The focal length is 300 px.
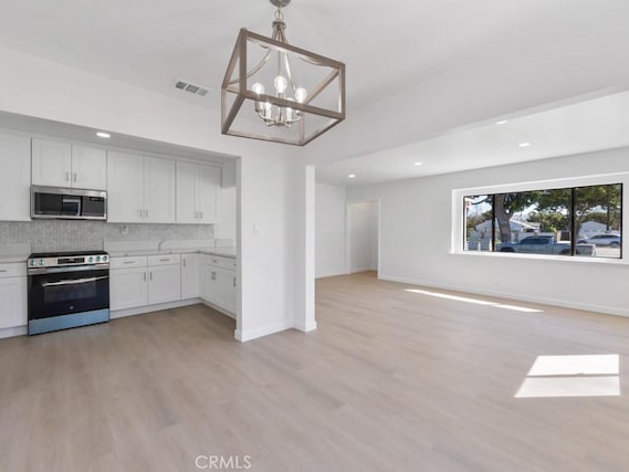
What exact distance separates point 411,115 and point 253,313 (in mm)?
2638

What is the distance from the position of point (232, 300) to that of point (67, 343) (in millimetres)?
1751

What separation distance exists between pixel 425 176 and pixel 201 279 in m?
4.91

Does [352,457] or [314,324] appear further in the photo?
[314,324]

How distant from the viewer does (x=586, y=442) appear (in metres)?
1.71

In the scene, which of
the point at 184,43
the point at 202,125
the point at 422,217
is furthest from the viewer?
the point at 422,217

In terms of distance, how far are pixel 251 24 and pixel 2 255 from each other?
14.0ft

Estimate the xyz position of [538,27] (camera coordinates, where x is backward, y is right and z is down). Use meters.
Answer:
(-1.79, 1.37, -1.27)

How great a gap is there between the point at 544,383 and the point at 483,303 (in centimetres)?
272

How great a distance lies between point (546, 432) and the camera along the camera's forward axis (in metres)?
1.80

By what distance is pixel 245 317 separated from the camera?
340 cm

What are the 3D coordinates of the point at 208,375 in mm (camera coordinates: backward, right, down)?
(-2592, -903, 1191)

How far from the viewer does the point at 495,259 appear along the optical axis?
5505 mm

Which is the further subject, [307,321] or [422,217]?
[422,217]

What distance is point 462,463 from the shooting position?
1.59 metres

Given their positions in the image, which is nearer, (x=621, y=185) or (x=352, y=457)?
(x=352, y=457)

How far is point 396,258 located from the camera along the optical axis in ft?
23.4

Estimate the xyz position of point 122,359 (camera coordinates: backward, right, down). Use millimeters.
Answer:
(-2896, -1817, 1173)

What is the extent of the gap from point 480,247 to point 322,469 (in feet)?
18.5

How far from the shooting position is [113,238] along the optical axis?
461 centimetres

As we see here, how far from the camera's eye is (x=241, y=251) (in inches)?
133

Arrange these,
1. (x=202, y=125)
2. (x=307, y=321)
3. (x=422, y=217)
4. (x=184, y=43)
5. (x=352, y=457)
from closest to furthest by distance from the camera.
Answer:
(x=352, y=457)
(x=184, y=43)
(x=202, y=125)
(x=307, y=321)
(x=422, y=217)

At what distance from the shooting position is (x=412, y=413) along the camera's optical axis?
202 cm
